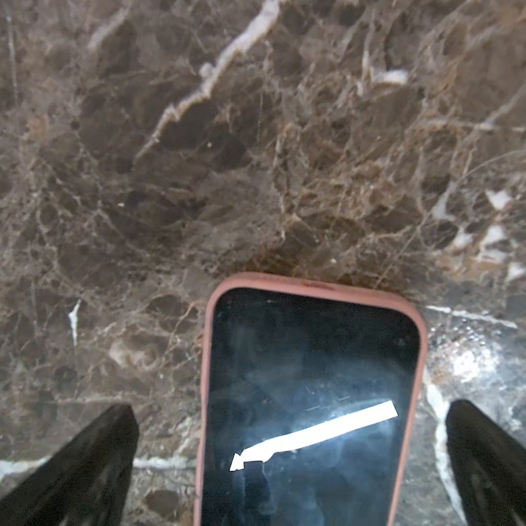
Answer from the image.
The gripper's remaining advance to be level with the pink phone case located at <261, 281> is 3 cm.
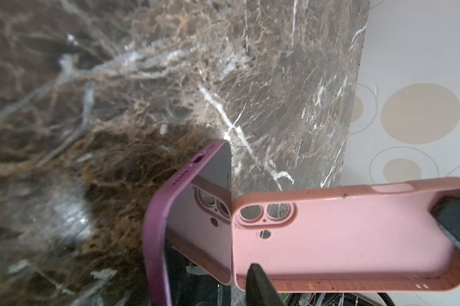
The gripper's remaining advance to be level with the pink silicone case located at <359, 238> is 5 cm.
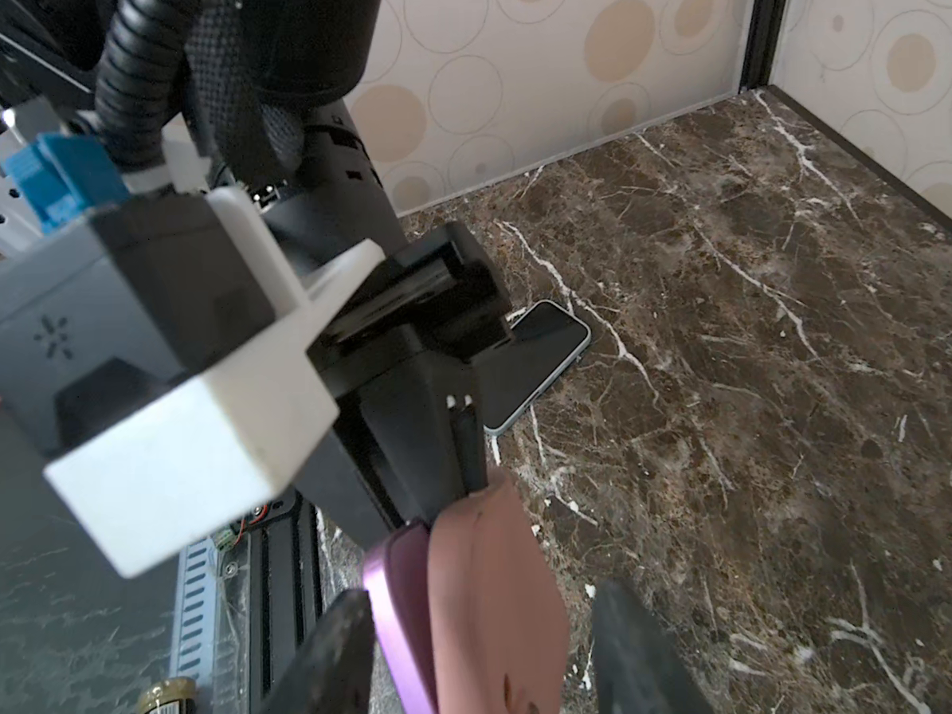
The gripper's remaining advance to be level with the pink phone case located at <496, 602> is 2 cm.
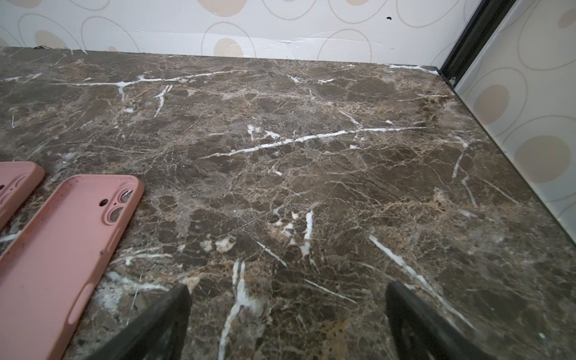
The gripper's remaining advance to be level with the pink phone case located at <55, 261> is 5 cm.
